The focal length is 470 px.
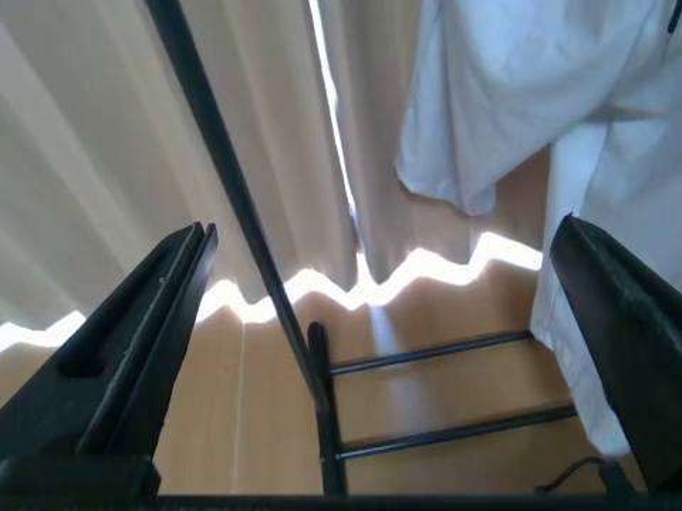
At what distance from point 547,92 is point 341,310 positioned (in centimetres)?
63.2

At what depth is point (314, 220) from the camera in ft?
2.793

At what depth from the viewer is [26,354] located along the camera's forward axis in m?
1.010

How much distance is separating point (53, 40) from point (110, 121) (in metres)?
0.123

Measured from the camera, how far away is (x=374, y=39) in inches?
23.52

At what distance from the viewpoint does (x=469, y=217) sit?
859 mm

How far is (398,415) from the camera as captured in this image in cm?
79.3

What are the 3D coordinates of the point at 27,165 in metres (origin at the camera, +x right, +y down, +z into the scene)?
(-0.496, -0.143, 0.729)

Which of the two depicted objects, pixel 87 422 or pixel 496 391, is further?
pixel 496 391

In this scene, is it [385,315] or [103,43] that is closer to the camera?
[103,43]

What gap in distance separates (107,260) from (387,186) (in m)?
0.576

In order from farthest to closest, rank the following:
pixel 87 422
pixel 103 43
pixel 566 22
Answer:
pixel 103 43 > pixel 566 22 > pixel 87 422

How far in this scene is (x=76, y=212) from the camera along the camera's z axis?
0.821 m

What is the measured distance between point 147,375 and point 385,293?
861 millimetres

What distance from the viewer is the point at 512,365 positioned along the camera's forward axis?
0.815m

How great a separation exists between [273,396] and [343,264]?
11.08 inches

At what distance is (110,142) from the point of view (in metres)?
0.694

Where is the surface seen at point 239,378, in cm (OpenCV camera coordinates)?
(-19.6, 23.5, 89.0)

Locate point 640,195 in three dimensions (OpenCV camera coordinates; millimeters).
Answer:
(279, -57, 424)

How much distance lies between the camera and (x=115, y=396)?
94 millimetres

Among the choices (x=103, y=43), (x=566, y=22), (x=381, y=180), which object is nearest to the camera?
(x=566, y=22)

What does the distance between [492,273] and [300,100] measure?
0.528 m

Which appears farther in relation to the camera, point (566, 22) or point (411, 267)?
point (411, 267)
